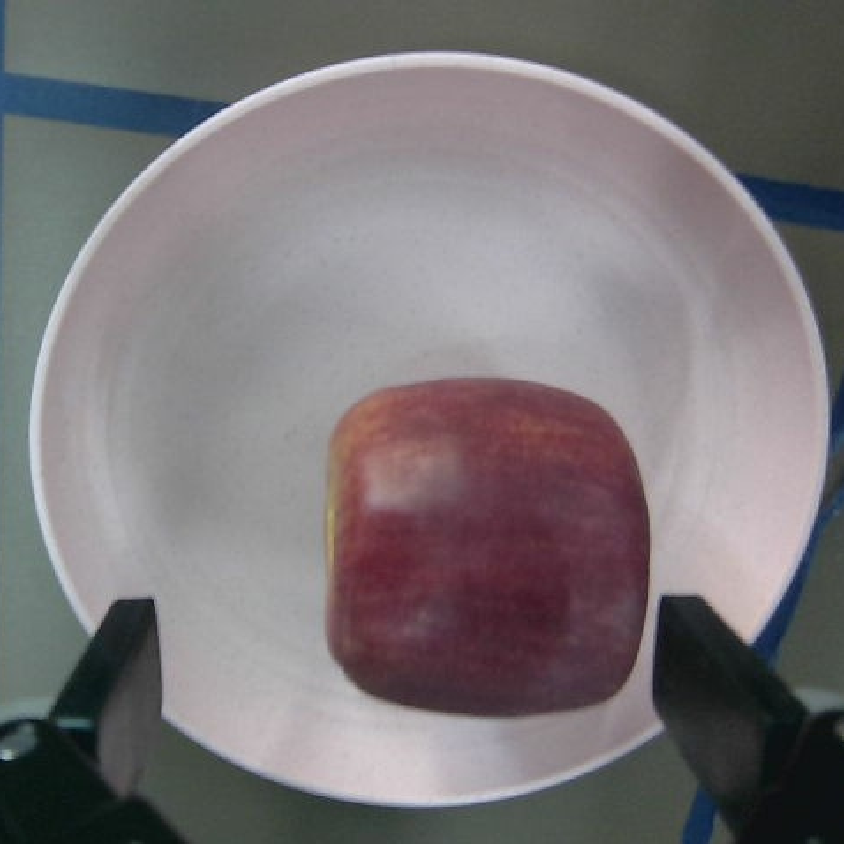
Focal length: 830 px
**Figure out whether the bowl or the apple is nearer the camera.**
apple

**What's the actual width across the apple? In centimeters, please. Roughly is fine. Leave out the unit.**
6

